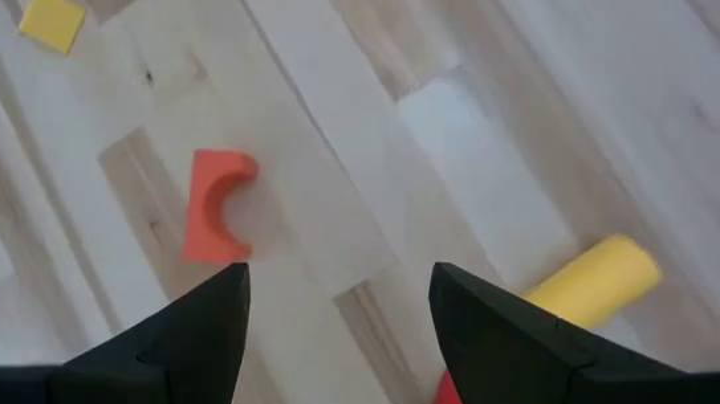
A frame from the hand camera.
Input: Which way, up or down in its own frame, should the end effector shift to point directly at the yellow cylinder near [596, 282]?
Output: Down
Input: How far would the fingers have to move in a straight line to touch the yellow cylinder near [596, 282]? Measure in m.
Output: About 0.163m
